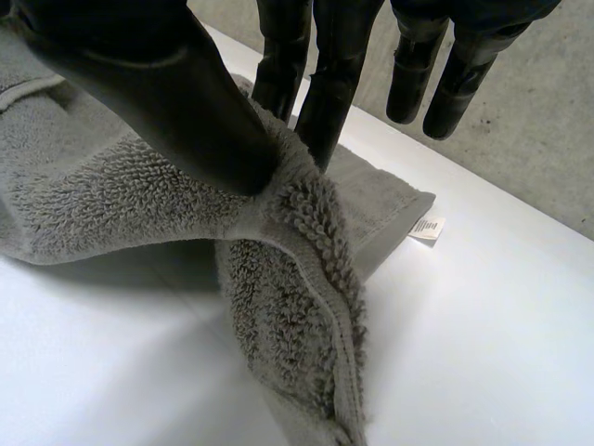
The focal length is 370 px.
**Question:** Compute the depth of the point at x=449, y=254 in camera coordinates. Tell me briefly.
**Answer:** Maybe 394 millimeters.

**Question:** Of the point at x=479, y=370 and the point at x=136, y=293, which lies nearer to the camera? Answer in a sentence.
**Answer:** The point at x=136, y=293 is the nearer one.

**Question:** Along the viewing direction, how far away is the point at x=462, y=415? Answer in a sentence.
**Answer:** The point at x=462, y=415 sits about 266 millimeters away.

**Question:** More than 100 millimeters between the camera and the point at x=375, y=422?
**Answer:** yes

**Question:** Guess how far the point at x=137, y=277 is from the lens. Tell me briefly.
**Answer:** Depth: 255 millimeters.

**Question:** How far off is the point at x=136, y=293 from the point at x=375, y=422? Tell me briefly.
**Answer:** Around 184 millimeters, point to point.

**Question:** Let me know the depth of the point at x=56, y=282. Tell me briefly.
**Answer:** 238 millimeters or so.

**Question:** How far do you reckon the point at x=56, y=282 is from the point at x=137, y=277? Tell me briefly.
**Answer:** 50 millimeters

